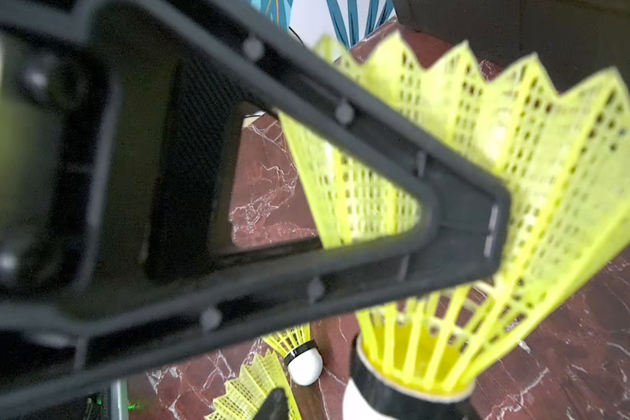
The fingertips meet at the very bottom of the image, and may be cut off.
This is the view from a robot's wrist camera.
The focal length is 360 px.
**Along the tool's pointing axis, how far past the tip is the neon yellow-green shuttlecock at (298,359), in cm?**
12.6 centimetres

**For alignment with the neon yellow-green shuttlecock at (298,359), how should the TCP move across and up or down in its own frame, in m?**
left: 0.049 metres / down: 0.128 metres

